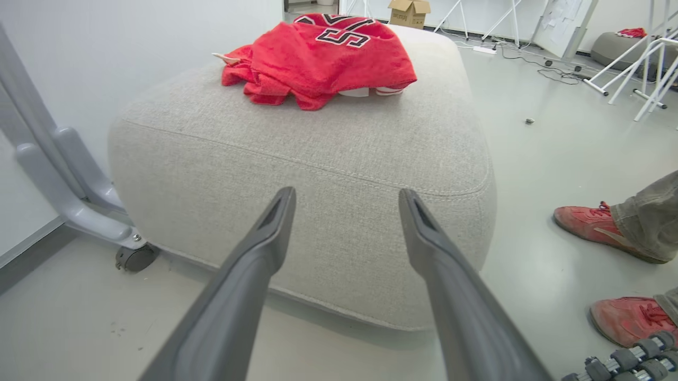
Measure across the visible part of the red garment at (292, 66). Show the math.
Actual size ≈ 24.5 cm
Endpoints: (222, 84), (399, 40)
Size in the image = √((399 − 222)² + (84 − 40)²) = 182 px
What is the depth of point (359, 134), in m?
0.301
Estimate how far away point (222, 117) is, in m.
0.322
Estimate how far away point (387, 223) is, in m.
0.271
